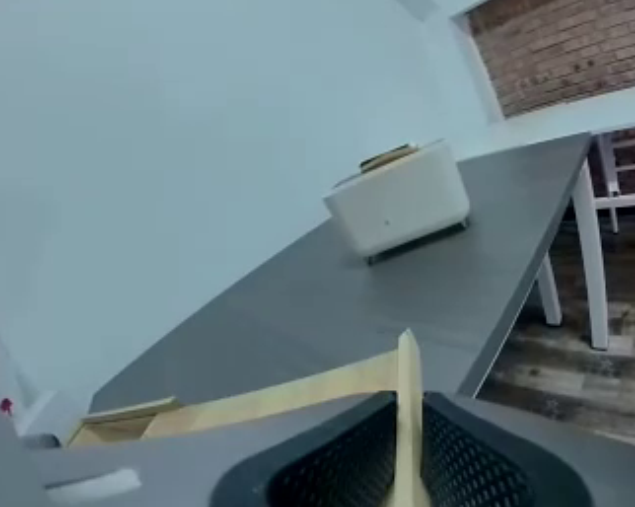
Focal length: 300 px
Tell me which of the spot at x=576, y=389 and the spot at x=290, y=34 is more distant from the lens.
The spot at x=290, y=34
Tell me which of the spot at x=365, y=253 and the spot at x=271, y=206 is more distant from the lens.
The spot at x=271, y=206
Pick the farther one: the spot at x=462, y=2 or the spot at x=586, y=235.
The spot at x=462, y=2
